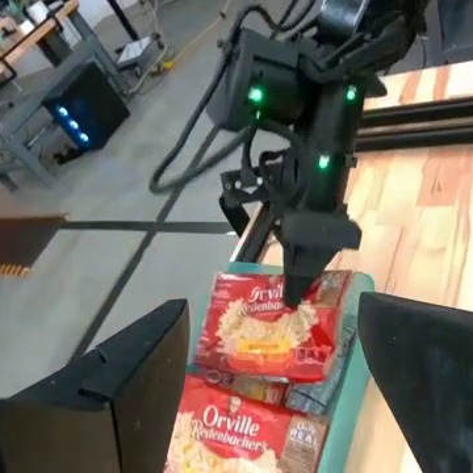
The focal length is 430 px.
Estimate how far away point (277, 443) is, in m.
0.342
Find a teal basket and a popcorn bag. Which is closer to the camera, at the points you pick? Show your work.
Teal basket: pixel (354, 382), depth ≈ 35.7 cm
Popcorn bag: pixel (267, 339), depth ≈ 40.3 cm
Comparison: 35.7 < 40.3
Closer to the camera: teal basket
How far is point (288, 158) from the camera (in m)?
0.363
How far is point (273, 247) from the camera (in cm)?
58.6
